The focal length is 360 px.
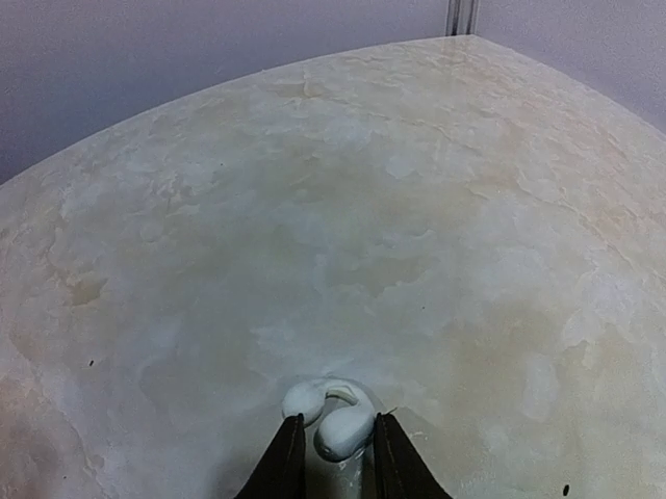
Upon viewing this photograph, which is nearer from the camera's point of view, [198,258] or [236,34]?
[198,258]

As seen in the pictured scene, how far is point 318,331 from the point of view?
121mm

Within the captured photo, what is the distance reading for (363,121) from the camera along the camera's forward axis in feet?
0.717

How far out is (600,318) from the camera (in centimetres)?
11.7

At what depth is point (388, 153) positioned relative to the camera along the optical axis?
0.633 feet

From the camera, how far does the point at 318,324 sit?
123 millimetres

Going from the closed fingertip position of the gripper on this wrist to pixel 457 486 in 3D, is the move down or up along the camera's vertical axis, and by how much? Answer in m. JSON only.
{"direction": "down", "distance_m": 0.017}

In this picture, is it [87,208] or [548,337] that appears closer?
[548,337]

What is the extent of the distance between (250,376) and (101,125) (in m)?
0.289

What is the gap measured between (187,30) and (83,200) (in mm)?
190

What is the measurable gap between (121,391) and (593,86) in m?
0.488

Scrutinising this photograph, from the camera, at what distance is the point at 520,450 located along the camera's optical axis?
3.48 inches

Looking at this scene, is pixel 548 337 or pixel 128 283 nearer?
pixel 548 337

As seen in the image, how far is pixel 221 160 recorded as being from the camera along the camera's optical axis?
19.4cm

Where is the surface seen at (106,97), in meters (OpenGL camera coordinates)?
(-0.207, 0.137, -0.256)

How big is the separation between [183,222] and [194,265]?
3.0 centimetres

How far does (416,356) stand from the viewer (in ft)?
0.373

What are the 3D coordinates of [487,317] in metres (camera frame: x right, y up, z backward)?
(0.057, -0.026, -0.122)

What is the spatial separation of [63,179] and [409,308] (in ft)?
0.788

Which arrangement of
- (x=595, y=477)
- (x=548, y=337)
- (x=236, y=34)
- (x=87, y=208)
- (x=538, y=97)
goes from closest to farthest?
(x=595, y=477) → (x=548, y=337) → (x=87, y=208) → (x=538, y=97) → (x=236, y=34)

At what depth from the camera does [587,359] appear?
0.106 meters

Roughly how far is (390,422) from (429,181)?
0.412 feet

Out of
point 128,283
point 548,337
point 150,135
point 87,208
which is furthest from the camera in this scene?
point 150,135

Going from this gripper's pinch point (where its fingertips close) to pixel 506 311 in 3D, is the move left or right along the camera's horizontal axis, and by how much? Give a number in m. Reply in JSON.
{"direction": "right", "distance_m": 0.064}

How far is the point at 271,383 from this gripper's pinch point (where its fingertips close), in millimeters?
28

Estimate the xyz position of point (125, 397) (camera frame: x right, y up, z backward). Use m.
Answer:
(-0.074, -0.053, -0.103)

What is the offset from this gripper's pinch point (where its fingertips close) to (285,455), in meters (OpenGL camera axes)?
(-0.012, 0.006, 0.023)
